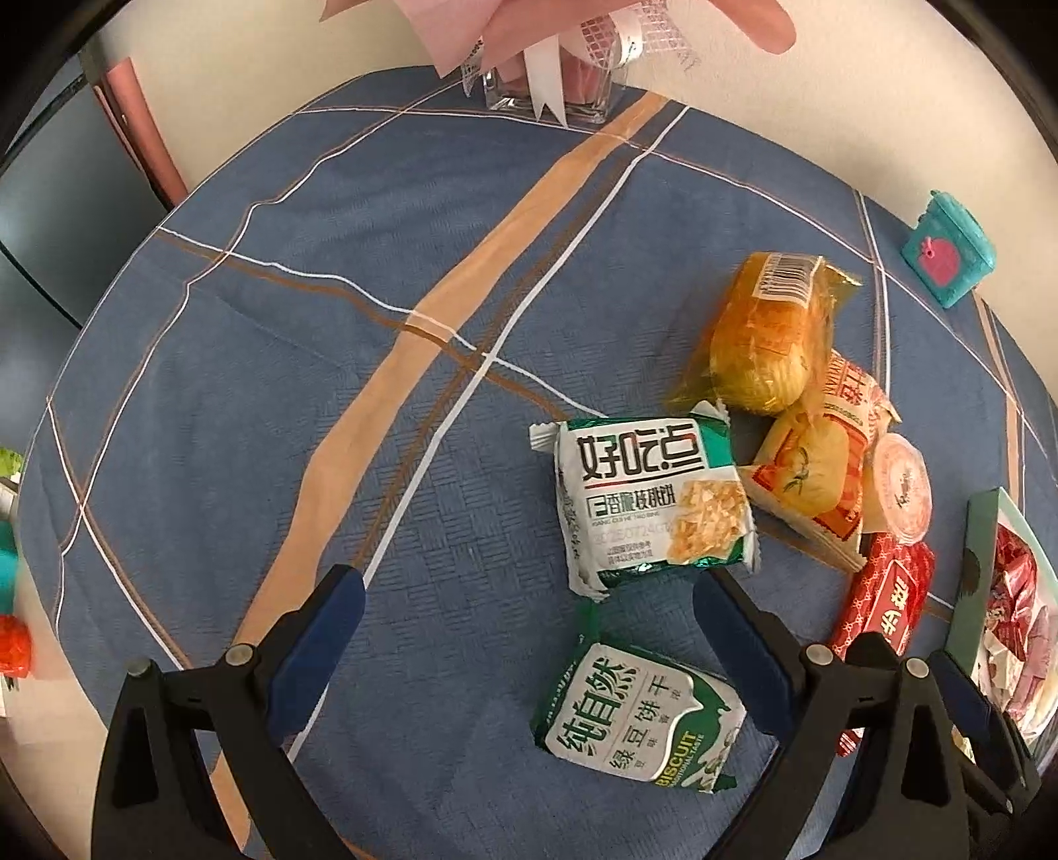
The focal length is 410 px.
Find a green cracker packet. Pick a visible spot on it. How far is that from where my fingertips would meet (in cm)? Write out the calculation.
Where the fingertips would meet: at (525, 560), depth: about 13.1 cm
Green cracker packet: at (648, 494), depth: about 12.4 cm
Ahead = object depth - fingertip depth = 12.4 - 13.1 = -0.7 cm
Right of the fingertips: about 3.9 cm
Down from the fingertips: about -2.2 cm
Distance = sqrt(ahead^2 + right^2 + down^2) = sqrt((-0.7)^2 + 3.9^2 + (-2.2)^2) = 4.5 cm
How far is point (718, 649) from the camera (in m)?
0.088
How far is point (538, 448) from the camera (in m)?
0.136
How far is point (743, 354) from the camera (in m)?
0.125
